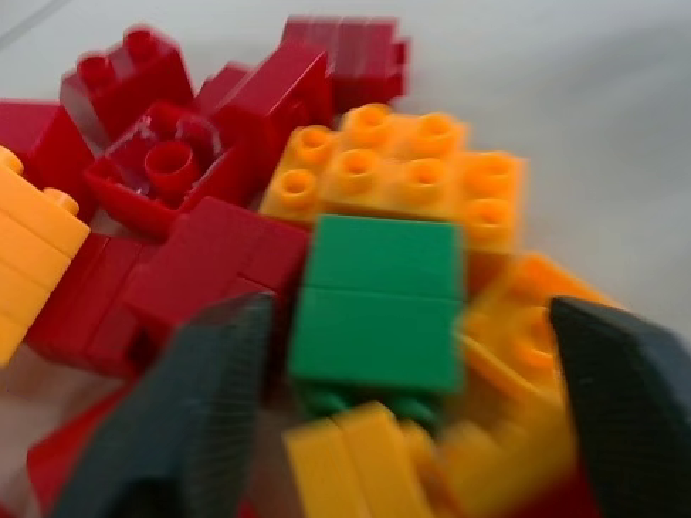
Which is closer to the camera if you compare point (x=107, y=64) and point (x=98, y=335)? point (x=98, y=335)
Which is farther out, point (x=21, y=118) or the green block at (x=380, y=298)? point (x=21, y=118)
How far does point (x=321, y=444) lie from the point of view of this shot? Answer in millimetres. 99 mm
